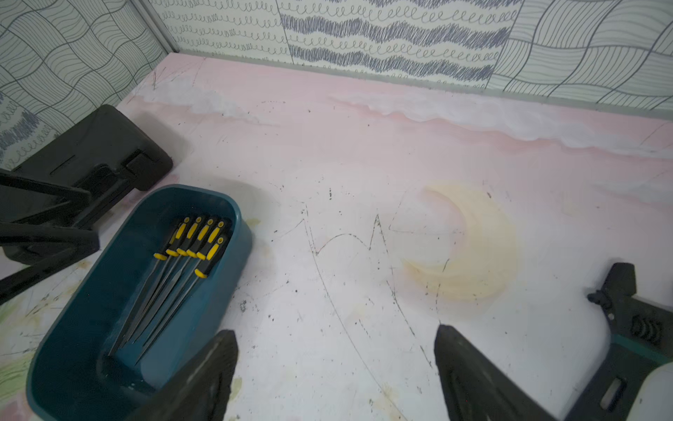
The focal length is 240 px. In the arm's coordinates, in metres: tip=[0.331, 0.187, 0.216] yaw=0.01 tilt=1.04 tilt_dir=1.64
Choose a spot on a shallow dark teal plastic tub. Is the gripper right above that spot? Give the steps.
Shallow dark teal plastic tub: at (82, 385)
Spot straight below the gripper: (352, 360)
Gap right in the image ≈ -0.305 m
Gap up in the image ≈ -0.024 m
Image right, in the arm's axes = (cos(yaw), sin(yaw)) = (cos(0.01), sin(0.01)) = (1.000, 0.010)
Image up, in the arm's axes = (-sin(yaw), cos(yaw)) = (-0.010, 1.000)
Move = gap right × image right + gap up × image up = -0.305 × (1.000, 0.010) + (-0.024) × (-0.010, 1.000) = (-0.305, -0.027) m
Goal = tip + move = (0.331, 0.187) + (-0.305, -0.027) = (0.026, 0.160) m
Length of the move = √((-0.305)² + (-0.027)²) = 0.306 m
Lined up (within 0.02 m)? 0.306 ≥ 0.02, so no
